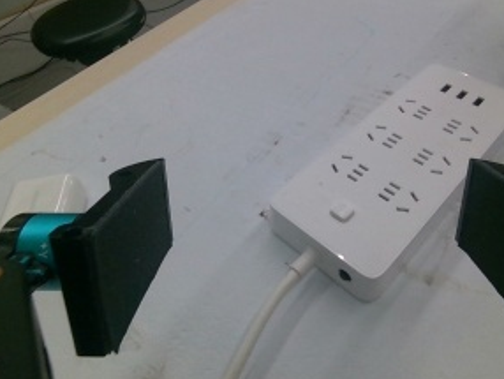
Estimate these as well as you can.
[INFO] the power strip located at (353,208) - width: 0.08 m.
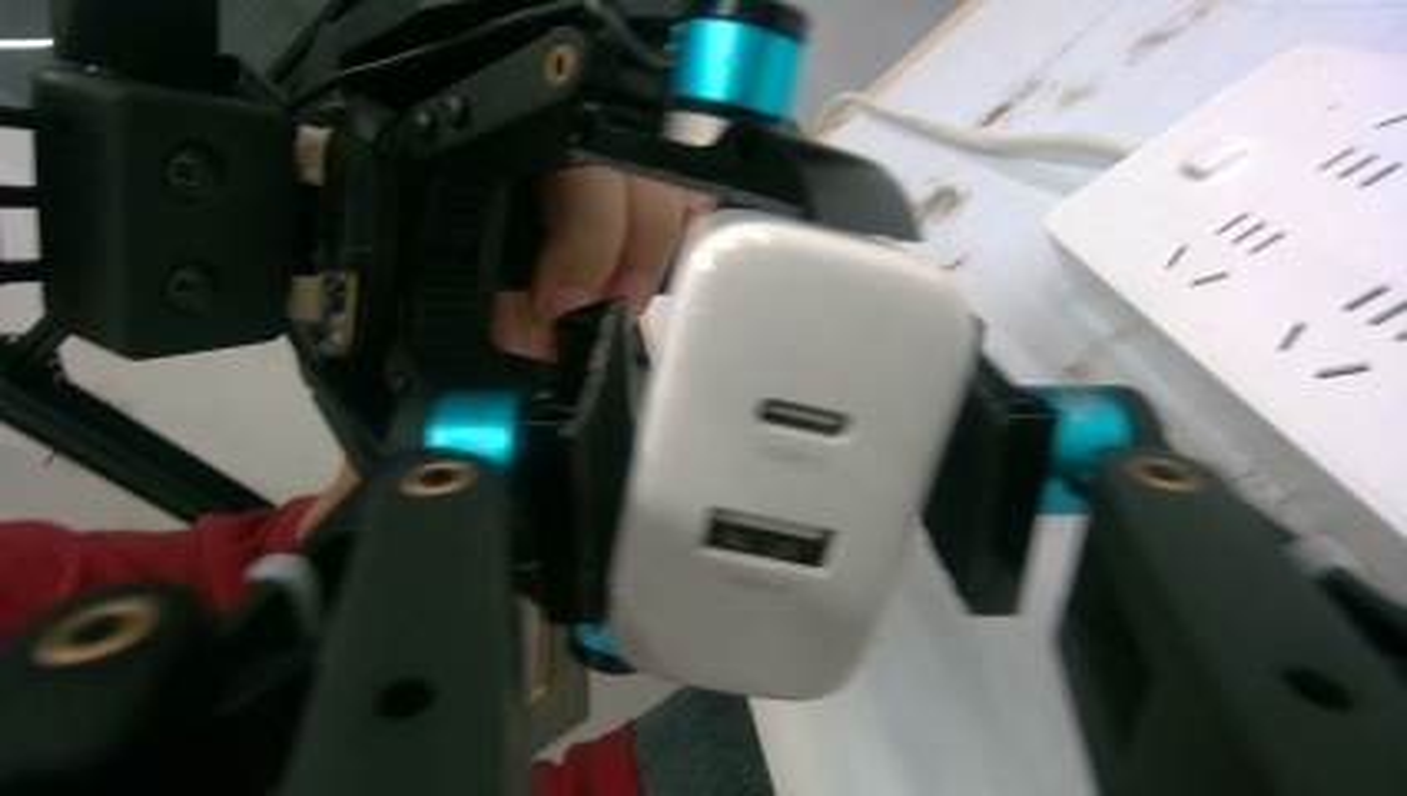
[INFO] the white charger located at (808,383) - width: 0.03 m.
